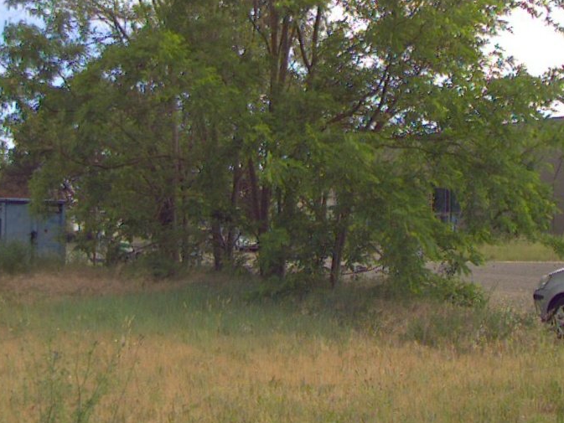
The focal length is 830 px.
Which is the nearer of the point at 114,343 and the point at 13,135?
the point at 114,343

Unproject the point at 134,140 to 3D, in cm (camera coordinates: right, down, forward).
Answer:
(-292, -134, 1601)

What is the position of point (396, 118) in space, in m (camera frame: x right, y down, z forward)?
(1.72, -1.37, 12.79)

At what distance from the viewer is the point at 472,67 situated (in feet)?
43.4

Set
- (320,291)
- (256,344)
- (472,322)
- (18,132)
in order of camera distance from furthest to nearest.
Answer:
(18,132) > (320,291) > (472,322) > (256,344)

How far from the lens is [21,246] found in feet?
51.4

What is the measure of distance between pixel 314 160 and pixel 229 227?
590 centimetres

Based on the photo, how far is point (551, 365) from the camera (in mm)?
7522

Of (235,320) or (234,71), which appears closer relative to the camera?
(235,320)

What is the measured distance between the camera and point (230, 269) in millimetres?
12950

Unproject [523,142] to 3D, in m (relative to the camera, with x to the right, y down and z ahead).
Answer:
(3.24, -0.90, 11.53)

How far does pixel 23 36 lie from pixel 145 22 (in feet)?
7.60

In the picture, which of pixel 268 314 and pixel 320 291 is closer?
pixel 268 314

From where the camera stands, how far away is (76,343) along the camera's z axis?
8.81 metres

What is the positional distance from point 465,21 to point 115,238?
29.5 feet

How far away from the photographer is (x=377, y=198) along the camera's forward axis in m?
10.4

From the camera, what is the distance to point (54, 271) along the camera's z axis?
14.0 meters

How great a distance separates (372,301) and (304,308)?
89 cm

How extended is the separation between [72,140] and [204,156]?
3545mm

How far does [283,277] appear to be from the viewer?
1174 cm

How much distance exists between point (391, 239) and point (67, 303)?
14.9 ft

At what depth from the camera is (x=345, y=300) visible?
11.2 metres

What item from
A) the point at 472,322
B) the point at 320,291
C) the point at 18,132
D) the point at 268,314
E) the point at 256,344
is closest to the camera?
the point at 256,344
